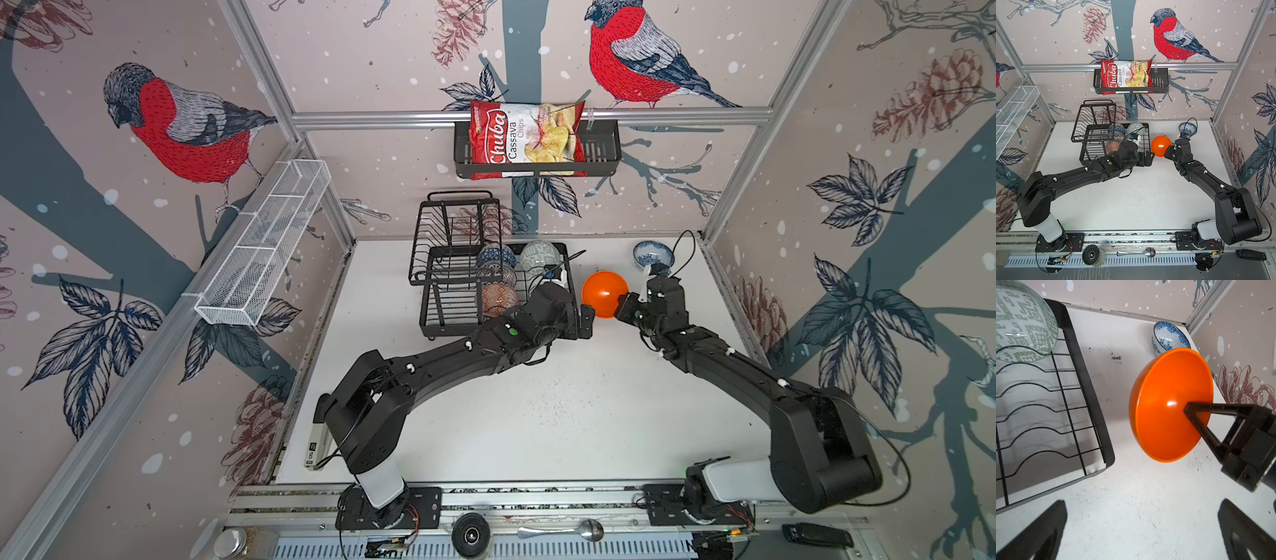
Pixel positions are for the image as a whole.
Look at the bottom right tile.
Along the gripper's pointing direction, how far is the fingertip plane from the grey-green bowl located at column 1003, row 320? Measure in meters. 0.229
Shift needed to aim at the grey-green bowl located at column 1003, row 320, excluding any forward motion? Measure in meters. left 0.222; up 0.102
